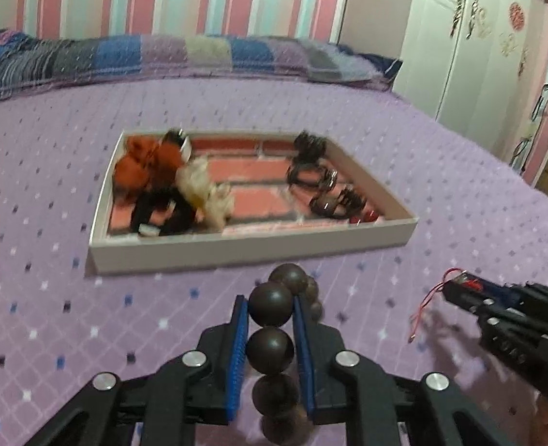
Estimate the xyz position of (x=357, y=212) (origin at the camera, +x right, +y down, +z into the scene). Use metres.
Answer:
(0.103, -0.013, 0.357)

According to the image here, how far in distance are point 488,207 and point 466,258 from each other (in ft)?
0.715

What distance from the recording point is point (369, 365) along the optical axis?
71mm

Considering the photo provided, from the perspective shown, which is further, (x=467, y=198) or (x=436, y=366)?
(x=467, y=198)

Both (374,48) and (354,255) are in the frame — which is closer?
(354,255)

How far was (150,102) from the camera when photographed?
62.0cm

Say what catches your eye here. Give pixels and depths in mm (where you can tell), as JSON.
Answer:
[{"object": "dark brown wooden bead bracelet", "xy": [272, 345]}, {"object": "white wardrobe", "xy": [470, 18], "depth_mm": 1104}, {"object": "brick-patterned floor", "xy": [257, 207], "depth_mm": 334}]

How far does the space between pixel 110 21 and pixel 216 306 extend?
1.657m

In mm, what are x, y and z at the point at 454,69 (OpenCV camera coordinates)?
(1029, -867, 1303)

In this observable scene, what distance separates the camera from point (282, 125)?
58.2 cm

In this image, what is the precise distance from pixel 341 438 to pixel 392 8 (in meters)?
1.668

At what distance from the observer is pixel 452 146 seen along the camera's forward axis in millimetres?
738

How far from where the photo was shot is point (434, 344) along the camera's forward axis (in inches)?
8.26

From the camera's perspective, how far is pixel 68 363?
5.84 inches

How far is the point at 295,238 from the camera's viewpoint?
0.260 meters

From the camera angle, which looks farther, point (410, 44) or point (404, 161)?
point (410, 44)

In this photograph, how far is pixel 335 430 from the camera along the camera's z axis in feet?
0.486

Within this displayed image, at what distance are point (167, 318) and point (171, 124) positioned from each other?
0.405 m
